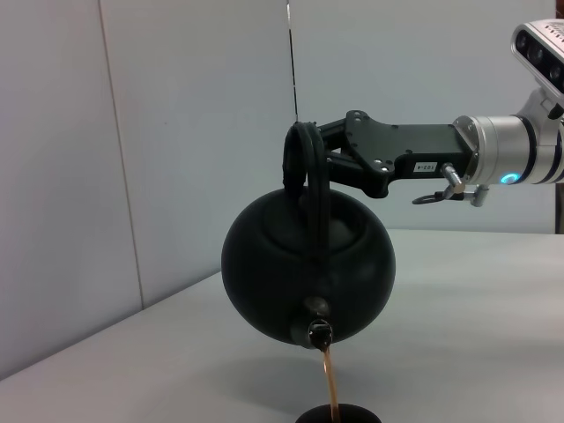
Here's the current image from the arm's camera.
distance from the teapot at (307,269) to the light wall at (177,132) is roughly 41.2 cm
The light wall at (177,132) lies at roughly 68.0 cm from the camera.
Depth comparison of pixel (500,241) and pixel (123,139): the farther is pixel (500,241).
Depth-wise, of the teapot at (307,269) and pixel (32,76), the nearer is the teapot at (307,269).
